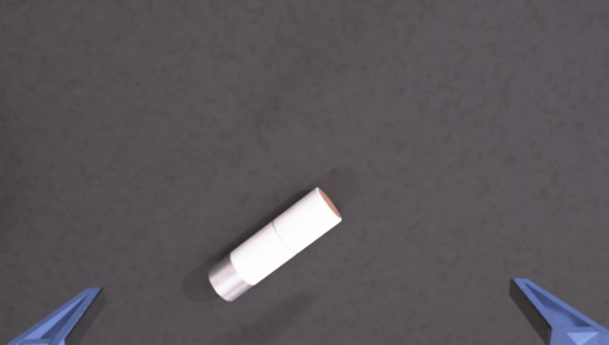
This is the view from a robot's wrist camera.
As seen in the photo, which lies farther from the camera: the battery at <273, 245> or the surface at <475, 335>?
the surface at <475, 335>
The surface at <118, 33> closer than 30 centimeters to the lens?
yes
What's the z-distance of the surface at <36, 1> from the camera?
16.4 centimeters
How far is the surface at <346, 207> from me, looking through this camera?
18.6 centimeters
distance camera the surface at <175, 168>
18.0 centimeters
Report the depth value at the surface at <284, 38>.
16.9 centimeters
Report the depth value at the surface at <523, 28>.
17.1 centimeters
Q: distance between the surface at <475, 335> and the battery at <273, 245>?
9.2 centimeters
